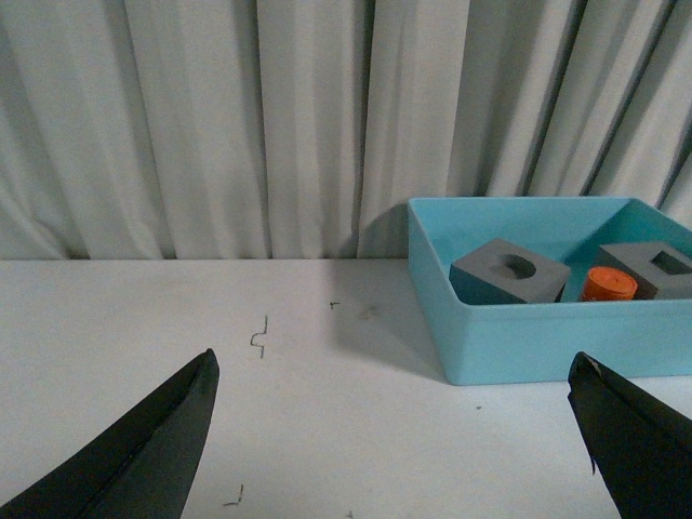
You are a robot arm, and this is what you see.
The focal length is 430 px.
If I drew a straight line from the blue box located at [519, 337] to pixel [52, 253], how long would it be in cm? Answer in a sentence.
The 3D distance between the blue box located at [519, 337] and pixel [52, 253] comes to 61.2 centimeters.
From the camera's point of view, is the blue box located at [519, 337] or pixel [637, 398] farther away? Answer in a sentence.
In terms of distance to the camera, between pixel [637, 398] and the blue box located at [519, 337] the larger belongs to the blue box located at [519, 337].
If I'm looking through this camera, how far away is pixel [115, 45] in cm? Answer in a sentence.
Pixel [115, 45] is at a depth of 45.6 centimeters.
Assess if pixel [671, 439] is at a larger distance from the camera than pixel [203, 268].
No
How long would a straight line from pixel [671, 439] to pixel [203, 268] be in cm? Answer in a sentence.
Measured in 3D, the distance from pixel [671, 439] to pixel [203, 268] is 58.1 centimeters.
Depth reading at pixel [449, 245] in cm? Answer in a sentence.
From where the picture was taken, pixel [449, 245] is about 58.8 centimeters away.
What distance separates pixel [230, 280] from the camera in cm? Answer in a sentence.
The z-distance from the camera to pixel [230, 280] is 57.3 centimeters.
